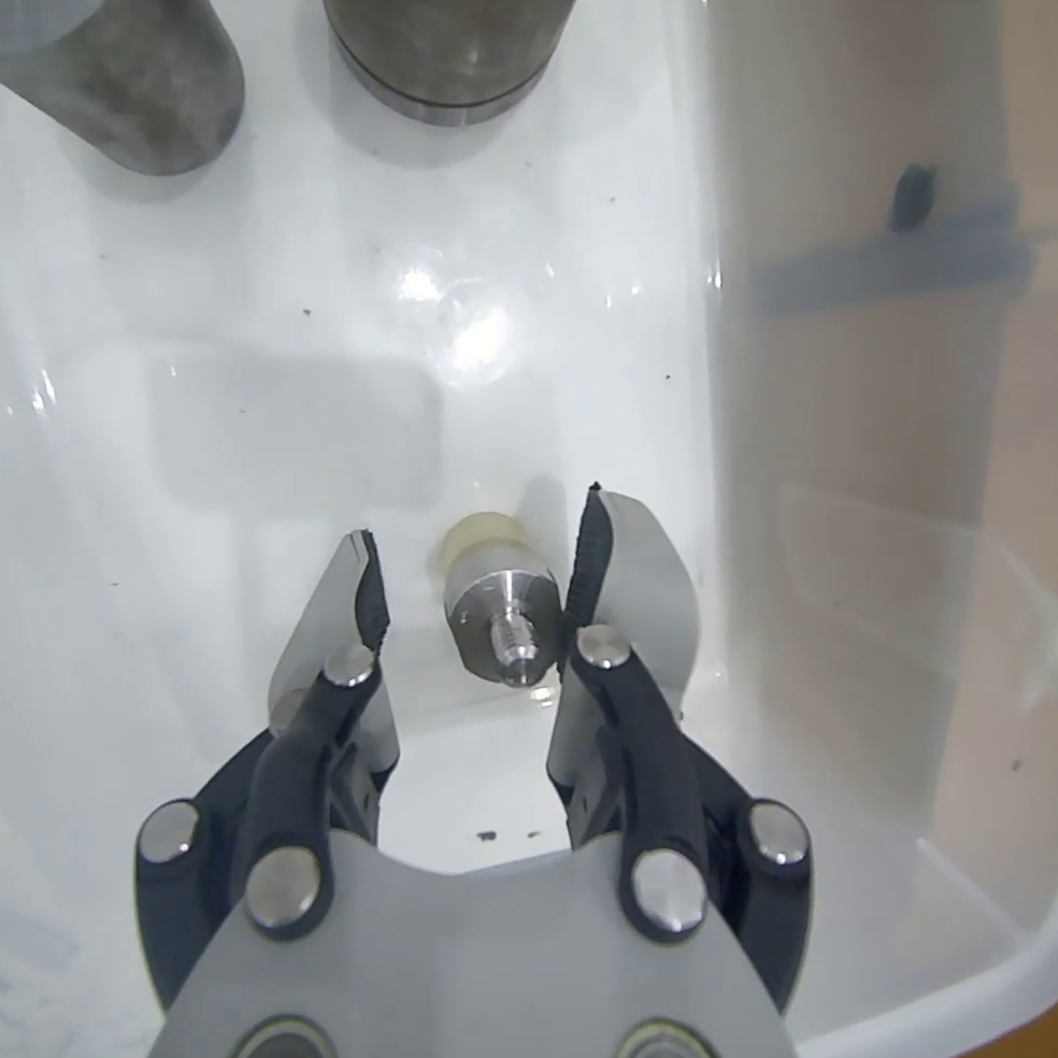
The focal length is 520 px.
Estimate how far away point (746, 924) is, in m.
0.059
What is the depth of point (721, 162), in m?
0.120
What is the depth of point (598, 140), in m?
0.120
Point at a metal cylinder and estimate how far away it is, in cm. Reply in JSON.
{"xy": [447, 56], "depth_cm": 8.8}
